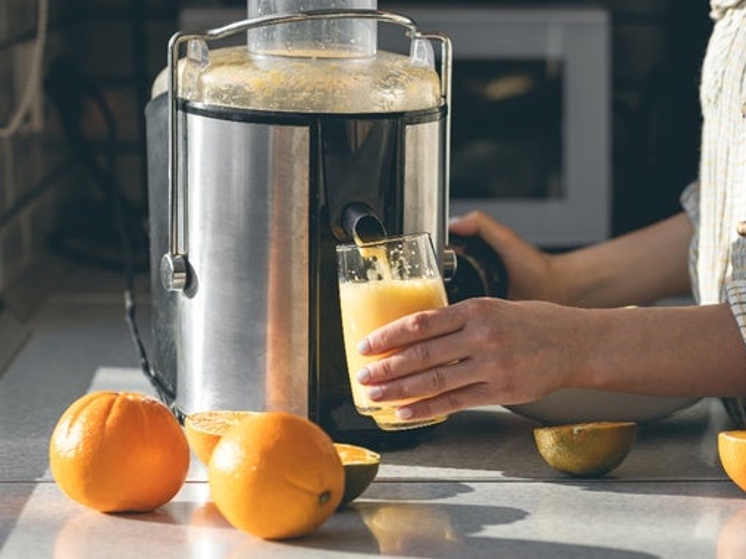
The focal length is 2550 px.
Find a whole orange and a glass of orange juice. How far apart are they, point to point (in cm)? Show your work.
Whole orange: pixel (119, 452), depth ≈ 153.9 cm
Glass of orange juice: pixel (382, 302), depth ≈ 160.5 cm
Difference in the image plane ≈ 18.1 cm
Depth difference = 160.5 - 153.9 = 6.6 cm
Distance = sqrt(difference in the image plane^2 + depth difference^2) = sqrt(18.1^2 + 6.6^2) = 19.3 cm
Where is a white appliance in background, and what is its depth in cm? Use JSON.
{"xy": [520, 113], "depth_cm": 267.6}
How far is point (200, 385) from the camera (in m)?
1.716
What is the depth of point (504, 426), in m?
1.801
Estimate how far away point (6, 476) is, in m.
1.659
